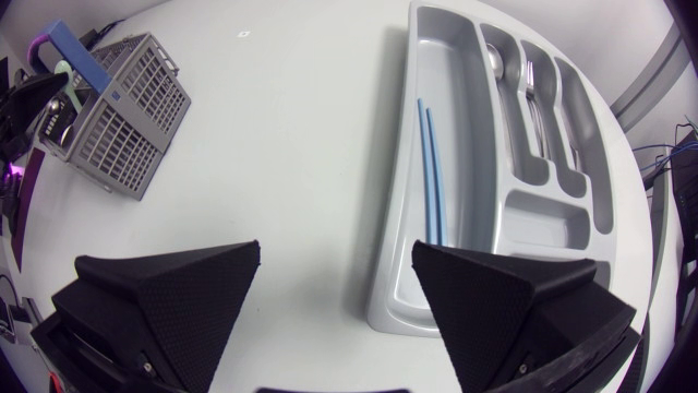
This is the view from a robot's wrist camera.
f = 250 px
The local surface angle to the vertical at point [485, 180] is 3°.
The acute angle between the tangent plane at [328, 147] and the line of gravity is 90°.
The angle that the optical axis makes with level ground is 71°.
